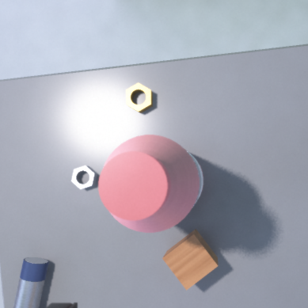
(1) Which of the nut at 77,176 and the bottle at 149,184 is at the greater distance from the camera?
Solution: It would be the nut.
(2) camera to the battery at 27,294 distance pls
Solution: It's roughly 30.9 cm from the lens.
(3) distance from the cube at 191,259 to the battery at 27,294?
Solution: Straight line: 12.7 cm.
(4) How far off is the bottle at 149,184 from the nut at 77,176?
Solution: 15.9 cm
